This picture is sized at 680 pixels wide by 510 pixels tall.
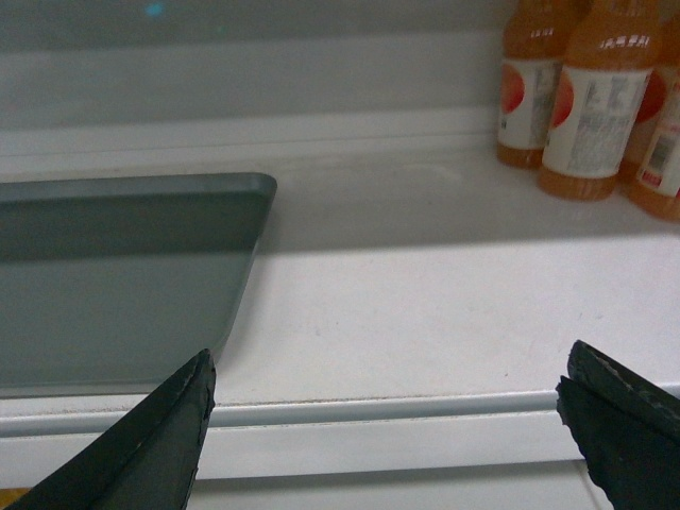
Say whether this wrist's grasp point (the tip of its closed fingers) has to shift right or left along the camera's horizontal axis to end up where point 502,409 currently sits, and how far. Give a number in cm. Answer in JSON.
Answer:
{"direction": "right", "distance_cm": 6.9}

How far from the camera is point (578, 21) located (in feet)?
1.18

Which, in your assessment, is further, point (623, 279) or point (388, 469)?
point (623, 279)

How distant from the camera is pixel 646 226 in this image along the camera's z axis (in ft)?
1.13

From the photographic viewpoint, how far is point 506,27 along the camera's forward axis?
0.40 meters

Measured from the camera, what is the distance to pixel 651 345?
0.780ft

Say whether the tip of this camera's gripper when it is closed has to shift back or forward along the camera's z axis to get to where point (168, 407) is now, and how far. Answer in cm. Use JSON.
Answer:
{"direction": "back", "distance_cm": 2.4}

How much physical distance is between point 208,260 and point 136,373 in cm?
10.7

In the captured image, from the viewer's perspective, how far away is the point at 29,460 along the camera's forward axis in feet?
0.68

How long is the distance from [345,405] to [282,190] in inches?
10.57

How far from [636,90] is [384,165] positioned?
235 millimetres

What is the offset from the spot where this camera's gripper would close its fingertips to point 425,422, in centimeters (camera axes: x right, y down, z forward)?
(2.9, 5.8, 10.8)

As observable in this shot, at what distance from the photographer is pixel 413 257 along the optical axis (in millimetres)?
321

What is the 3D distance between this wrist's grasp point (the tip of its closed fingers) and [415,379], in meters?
0.13

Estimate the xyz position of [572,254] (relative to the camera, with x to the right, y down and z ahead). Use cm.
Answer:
(16.8, -0.4, 31.6)

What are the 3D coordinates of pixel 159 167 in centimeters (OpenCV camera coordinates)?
(-21.9, -10.8, 48.8)

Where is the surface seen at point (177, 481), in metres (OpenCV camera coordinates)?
(-0.033, 0.043, 0.081)

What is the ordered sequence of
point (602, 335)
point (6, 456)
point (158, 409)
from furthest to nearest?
point (602, 335) → point (6, 456) → point (158, 409)

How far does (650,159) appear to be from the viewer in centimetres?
34.9

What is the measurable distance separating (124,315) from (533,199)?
0.35 metres

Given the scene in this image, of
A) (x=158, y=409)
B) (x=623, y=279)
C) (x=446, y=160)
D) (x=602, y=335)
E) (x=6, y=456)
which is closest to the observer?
(x=158, y=409)

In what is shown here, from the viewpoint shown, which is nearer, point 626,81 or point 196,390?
point 196,390

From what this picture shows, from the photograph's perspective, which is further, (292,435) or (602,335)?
(602,335)

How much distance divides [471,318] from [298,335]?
0.11 meters

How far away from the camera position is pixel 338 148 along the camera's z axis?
0.50 meters

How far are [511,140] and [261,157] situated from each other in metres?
0.28

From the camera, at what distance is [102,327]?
0.26 m
